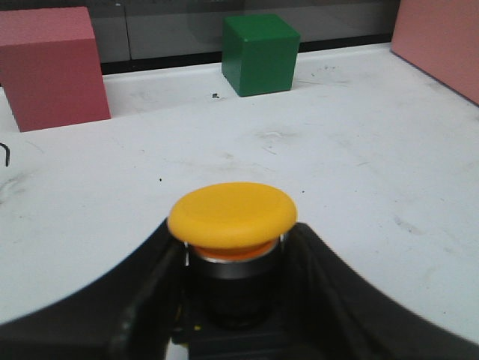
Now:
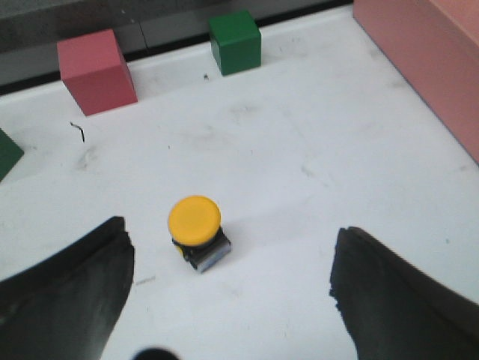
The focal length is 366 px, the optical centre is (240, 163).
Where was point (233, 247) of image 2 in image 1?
out of view
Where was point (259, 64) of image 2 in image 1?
[289, 87]
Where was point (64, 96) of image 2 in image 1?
out of view
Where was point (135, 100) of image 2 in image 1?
[107, 116]
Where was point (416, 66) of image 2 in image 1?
out of view
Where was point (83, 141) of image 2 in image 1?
[6, 165]
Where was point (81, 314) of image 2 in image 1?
on the gripper
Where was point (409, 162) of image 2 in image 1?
out of view
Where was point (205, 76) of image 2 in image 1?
[214, 95]
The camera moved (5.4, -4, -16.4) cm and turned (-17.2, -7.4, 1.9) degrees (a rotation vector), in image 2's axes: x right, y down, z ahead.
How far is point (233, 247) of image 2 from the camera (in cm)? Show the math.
Match in image 1: out of view, so can't triangulate
Depth by eye ≈ 32.6 cm
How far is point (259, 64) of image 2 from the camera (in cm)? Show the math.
Match in image 1: (289, 87)
Lens distortion: small
With the camera's turn undone = (289, 87) rotated by (17.2, 7.4, -1.9) degrees = (343, -46)
Shift in y = -46 - 64 = -110 px
Pixels from centre = -46 - 163 = -209 px
Depth = (focal length · move down - pixels from centre · move ahead) / shift = (366 · (-4) - (-209) · (-16.4)) / (-110) = (-1464 - 3427.6) / (-110) = -4891.6 / (-110) = 44.5 cm
